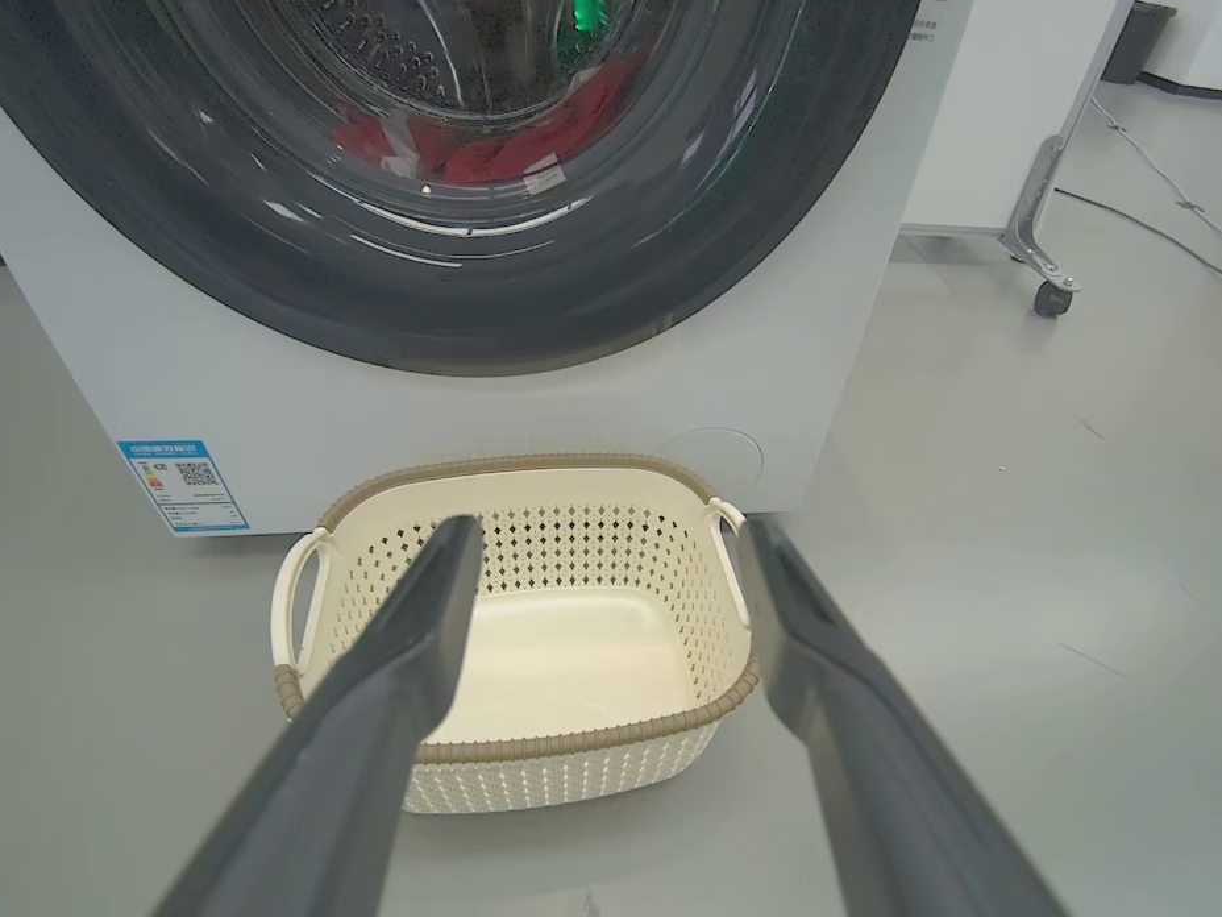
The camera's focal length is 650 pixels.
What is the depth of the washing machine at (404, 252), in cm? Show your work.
Real size ≈ 58.3 cm
Edges: (0, 252), (889, 252)
Size in pixels = 889 - 0 = 889 px
Distance from the camera = focal length * real size / size in pixels = 650 * 58.3 / 889 = 42.6 cm
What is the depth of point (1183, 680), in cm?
55.8
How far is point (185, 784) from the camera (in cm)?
44.4
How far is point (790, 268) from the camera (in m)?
0.452
